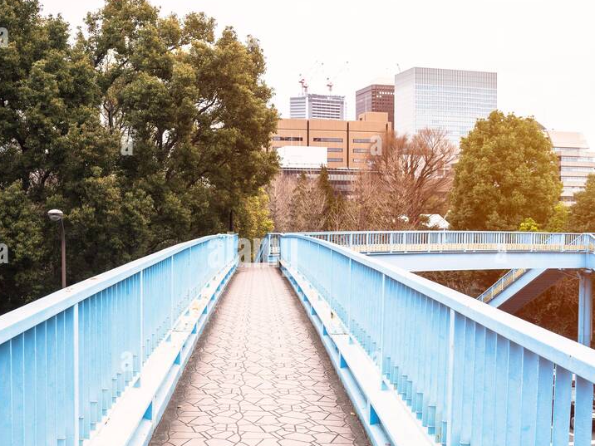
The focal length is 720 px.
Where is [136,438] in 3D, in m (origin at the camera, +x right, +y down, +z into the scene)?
(-1.13, 1.52, 4.94)

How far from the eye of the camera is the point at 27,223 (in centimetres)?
2584

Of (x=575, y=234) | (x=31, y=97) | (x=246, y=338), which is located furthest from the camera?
(x=575, y=234)

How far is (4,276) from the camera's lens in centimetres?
2685

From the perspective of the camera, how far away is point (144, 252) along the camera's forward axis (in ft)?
97.2

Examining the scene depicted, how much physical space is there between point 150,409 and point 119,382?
0.50 m

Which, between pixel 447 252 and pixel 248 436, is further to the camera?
pixel 447 252

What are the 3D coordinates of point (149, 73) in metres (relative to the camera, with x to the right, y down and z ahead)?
(-6.64, -6.67, 32.95)

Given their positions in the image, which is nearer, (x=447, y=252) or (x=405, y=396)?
(x=405, y=396)

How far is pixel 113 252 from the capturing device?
28.8 metres

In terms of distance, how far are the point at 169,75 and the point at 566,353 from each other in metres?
32.7

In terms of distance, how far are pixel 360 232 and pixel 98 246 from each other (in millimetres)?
12081

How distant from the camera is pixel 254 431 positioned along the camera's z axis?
19.1 ft

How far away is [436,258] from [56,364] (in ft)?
121

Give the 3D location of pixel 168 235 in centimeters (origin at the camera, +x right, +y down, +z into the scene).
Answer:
(-564, 55, 3143)

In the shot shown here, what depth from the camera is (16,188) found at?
2595 cm

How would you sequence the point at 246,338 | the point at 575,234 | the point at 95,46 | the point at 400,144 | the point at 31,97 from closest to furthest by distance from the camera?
the point at 246,338 → the point at 31,97 → the point at 95,46 → the point at 575,234 → the point at 400,144

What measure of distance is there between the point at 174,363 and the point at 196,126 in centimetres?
2851

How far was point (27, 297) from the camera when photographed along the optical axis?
26.7 m

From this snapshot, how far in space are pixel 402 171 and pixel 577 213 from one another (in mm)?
15689

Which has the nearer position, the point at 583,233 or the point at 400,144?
the point at 583,233

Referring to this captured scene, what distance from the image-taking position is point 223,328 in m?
11.5

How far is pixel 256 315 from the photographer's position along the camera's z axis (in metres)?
13.3
